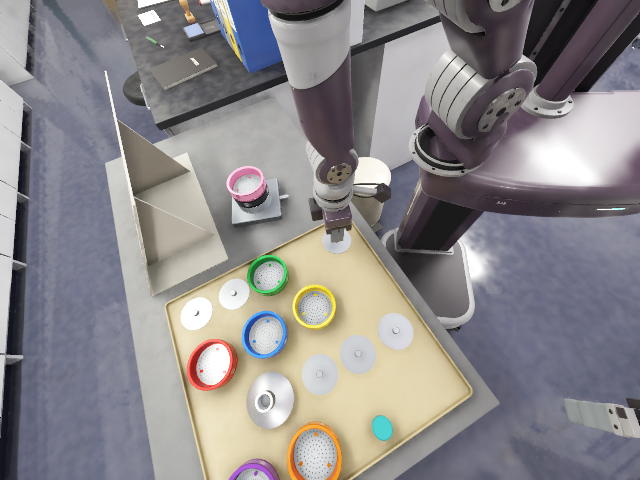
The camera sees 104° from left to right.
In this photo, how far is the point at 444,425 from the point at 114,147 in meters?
2.698

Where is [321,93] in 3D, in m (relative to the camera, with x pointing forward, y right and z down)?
(0.246, 0.001, -0.143)

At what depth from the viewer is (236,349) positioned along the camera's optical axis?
52.3 cm

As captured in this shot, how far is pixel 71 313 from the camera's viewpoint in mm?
1431

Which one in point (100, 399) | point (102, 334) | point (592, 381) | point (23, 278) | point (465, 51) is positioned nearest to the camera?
point (465, 51)

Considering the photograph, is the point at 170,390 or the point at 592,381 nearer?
the point at 170,390

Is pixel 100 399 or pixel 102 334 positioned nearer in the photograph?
pixel 100 399

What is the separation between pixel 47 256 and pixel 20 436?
38.89 inches

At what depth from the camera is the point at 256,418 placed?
1.482 ft

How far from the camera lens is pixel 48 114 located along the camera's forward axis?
2.314 meters

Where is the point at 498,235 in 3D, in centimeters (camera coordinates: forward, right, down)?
(145.6, 103.2, -2.6)

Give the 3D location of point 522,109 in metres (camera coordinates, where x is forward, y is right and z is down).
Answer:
(0.474, 0.381, -0.246)

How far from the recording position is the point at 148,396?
1.638ft

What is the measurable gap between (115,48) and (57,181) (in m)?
1.899

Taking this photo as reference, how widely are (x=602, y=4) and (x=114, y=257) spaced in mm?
2124

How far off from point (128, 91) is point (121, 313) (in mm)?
1240

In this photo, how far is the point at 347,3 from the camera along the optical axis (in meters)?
0.198

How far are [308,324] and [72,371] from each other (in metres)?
1.556

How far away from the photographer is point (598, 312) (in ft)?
4.053

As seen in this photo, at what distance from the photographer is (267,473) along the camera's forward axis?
406mm

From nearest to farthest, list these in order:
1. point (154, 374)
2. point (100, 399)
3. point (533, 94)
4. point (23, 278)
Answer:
point (533, 94) < point (154, 374) < point (100, 399) < point (23, 278)

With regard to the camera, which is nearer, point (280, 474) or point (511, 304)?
point (280, 474)

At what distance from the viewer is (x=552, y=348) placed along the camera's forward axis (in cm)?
118.1
